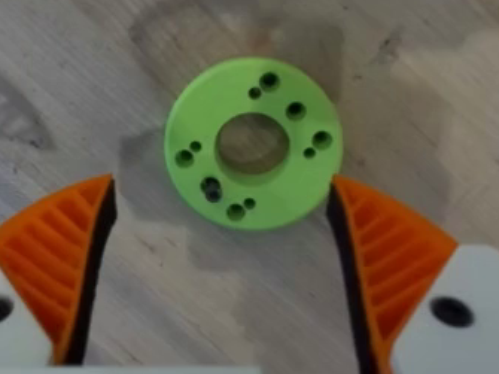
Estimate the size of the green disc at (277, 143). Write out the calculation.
Real size ≈ 8.8 cm
Edges: (164, 143), (341, 143)
Size in the image = 341 − 164 = 177 px
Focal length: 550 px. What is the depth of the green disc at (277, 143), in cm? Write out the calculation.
Depth = focal length × real size / size in the image = 550 × 8.8 / 177 = 27.3 cm
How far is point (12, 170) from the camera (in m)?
0.310
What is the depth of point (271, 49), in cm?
27.7
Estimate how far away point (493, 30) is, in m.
0.263
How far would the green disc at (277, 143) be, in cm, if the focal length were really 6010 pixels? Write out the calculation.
Depth = focal length × real size / size in the image = 6010 × 8.8 / 177 = 298.8 cm
